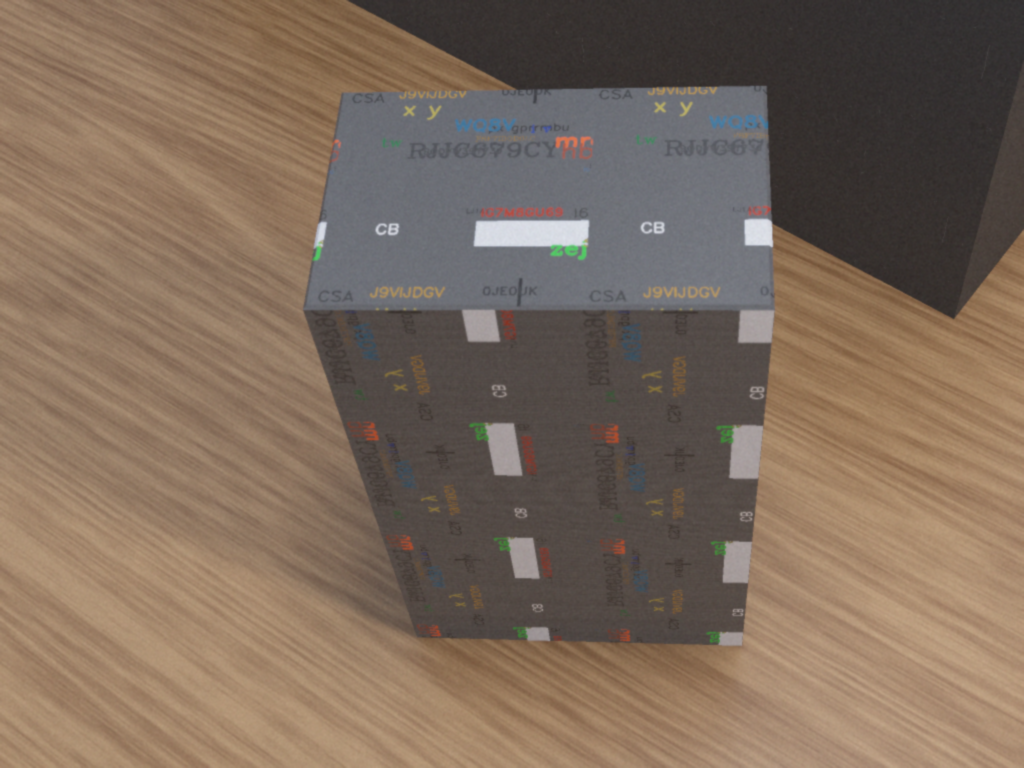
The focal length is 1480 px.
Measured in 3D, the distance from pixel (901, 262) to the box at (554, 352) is twenty-one centimetres.
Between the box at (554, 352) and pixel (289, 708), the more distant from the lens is pixel (289, 708).
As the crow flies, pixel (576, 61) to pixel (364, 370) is twenty-four centimetres.
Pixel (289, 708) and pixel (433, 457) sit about twelve centimetres from each other.
